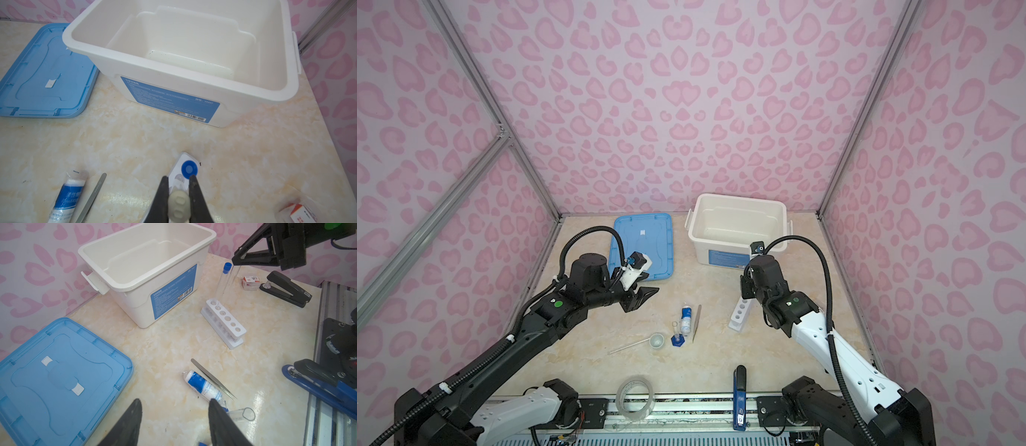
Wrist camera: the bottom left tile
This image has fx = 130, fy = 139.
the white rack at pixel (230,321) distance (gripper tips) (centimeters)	30.8
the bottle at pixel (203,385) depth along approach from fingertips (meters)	0.140
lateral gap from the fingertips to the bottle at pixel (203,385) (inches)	right by 2.7
